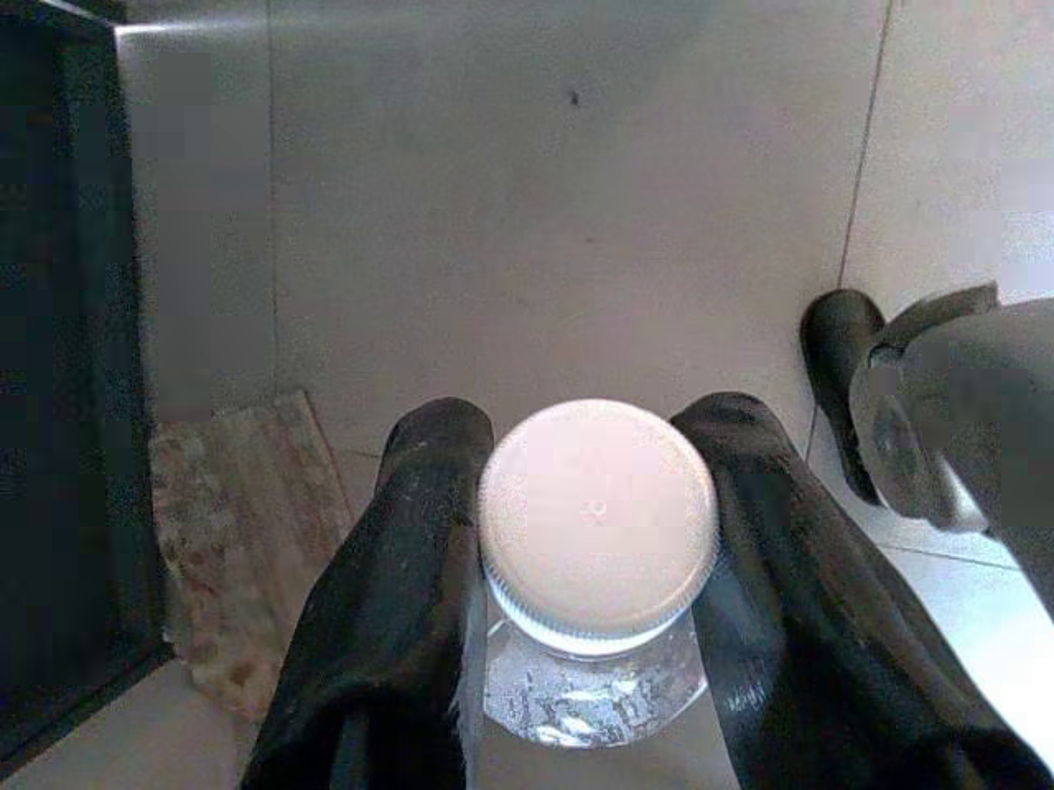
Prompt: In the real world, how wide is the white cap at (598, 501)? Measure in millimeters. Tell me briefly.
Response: The real width of the white cap at (598, 501) is roughly 26 mm.

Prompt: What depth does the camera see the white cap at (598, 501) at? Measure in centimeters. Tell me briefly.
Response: The distance from the camera to the white cap at (598, 501) is 7.5 cm.

